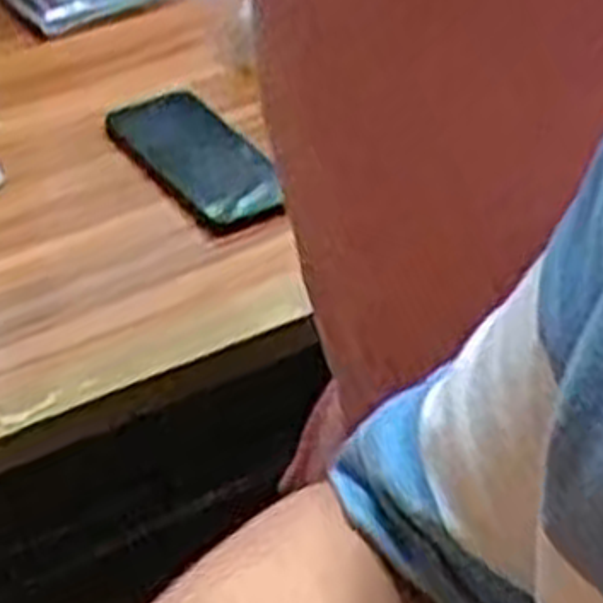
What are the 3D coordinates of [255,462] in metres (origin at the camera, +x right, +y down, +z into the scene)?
(-0.031, 0.107, 0.879)

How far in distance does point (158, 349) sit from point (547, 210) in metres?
0.37

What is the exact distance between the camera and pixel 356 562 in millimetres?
378

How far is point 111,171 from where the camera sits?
1.01 m

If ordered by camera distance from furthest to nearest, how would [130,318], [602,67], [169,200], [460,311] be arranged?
[169,200] > [130,318] > [460,311] > [602,67]

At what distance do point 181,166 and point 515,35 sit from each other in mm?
546

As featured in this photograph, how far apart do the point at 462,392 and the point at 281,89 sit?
10.12 inches

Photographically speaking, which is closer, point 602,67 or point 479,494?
point 479,494

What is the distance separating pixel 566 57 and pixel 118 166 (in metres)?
0.57

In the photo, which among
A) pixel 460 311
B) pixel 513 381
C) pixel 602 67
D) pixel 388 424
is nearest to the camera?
pixel 513 381

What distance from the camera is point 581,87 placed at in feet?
1.64

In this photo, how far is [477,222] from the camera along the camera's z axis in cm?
56.0

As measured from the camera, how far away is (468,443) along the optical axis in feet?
1.21

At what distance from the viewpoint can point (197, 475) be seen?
0.87 m

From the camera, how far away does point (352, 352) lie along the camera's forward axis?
0.63m

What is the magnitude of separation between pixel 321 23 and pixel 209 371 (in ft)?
1.14

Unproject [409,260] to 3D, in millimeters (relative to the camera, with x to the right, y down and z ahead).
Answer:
(46, -17, 578)

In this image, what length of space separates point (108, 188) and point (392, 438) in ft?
2.06

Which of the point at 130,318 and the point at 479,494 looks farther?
the point at 130,318

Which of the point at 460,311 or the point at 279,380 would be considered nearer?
the point at 460,311

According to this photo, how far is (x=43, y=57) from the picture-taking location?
1144 mm

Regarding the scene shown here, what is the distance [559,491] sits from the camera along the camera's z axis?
0.29 m

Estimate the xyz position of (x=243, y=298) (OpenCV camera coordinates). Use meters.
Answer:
(-0.039, -0.002, 0.897)
